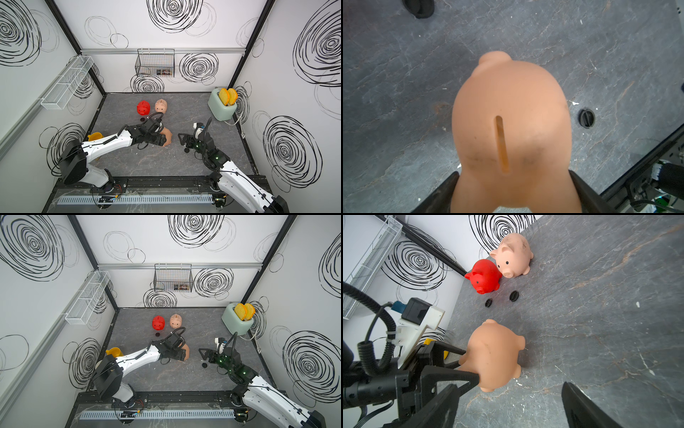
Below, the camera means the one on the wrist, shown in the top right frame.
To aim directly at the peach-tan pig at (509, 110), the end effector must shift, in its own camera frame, up.
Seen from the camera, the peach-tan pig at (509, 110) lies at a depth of 6.7 cm.
